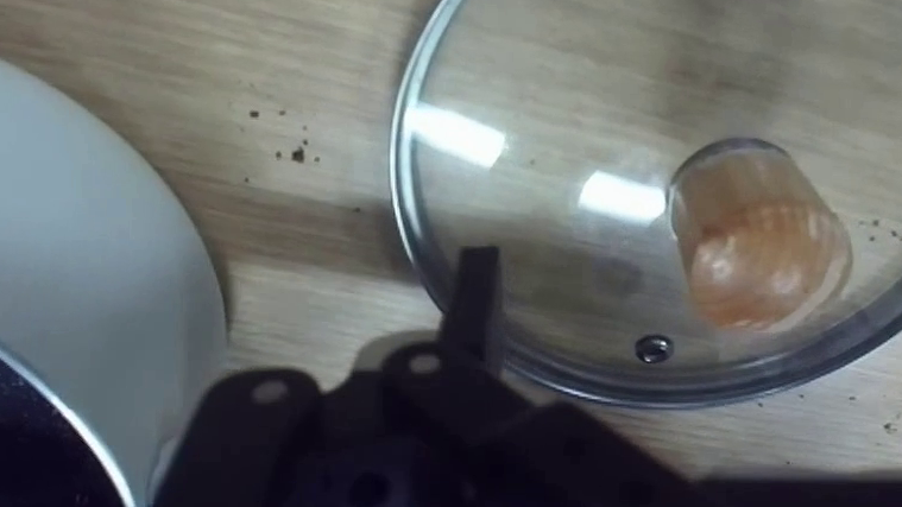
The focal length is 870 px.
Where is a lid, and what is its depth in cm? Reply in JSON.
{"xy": [717, 114], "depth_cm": 23.3}
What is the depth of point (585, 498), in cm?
8.3
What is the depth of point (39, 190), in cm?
17.6
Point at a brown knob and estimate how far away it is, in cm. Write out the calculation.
Position in the image: (764, 245)
Edges: (738, 140), (784, 329)
Apparent span = sqrt((784 - 738)**2 + (329 - 140)**2) = 195 px
Physical span ~ 4.6 cm
Distance from the camera = focal length * physical span / apparent span = 870 * 4.6 / 195 = 20.5 cm
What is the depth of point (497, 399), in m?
0.11
